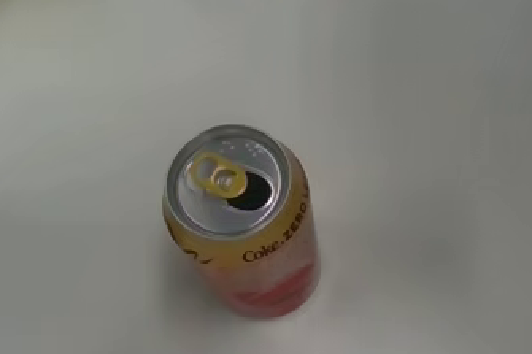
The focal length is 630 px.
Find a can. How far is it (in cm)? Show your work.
Pixel: (248, 213)
Opposite edges: (171, 231), (311, 212)
Size in pixels = sqrt((311 - 171)**2 + (231 - 212)**2) = 141 px
True size ~ 6.2 cm
Distance from the camera = focal length * true size / size in pixels = 630 * 6.2 / 141 = 27.7 cm
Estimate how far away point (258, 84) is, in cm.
43.0
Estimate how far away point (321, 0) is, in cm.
45.5
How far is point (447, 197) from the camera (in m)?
0.387
